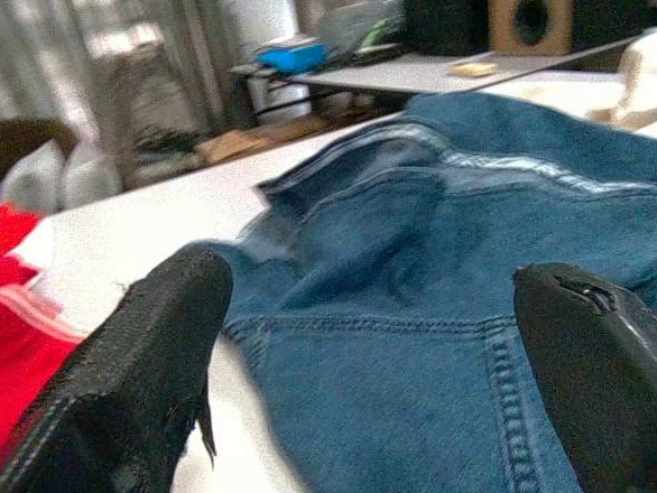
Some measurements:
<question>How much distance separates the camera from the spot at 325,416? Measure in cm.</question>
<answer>21.1 cm.</answer>
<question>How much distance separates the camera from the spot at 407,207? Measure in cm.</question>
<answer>28.4 cm.</answer>
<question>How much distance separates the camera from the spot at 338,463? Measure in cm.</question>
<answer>18.9 cm.</answer>
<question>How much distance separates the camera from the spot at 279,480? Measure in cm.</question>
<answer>20.2 cm.</answer>
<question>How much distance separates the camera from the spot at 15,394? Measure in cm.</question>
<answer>22.4 cm.</answer>
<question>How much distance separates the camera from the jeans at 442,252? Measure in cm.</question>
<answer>29.6 cm.</answer>
